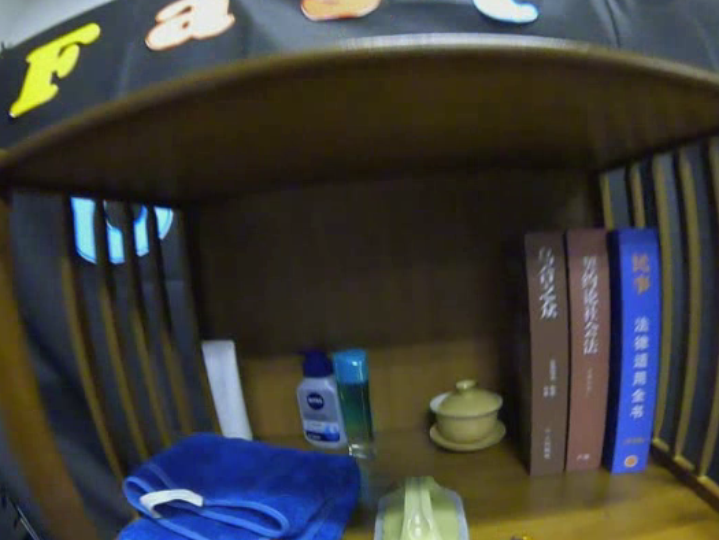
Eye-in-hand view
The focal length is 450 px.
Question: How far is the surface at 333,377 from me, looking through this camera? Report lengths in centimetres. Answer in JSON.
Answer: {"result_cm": 50.3}

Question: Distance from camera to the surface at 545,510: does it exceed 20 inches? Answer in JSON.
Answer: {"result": false}

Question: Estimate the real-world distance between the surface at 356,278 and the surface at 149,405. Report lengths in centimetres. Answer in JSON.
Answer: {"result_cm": 29.5}

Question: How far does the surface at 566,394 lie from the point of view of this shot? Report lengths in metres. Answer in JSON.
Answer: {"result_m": 0.369}

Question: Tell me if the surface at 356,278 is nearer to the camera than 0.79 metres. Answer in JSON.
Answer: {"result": true}

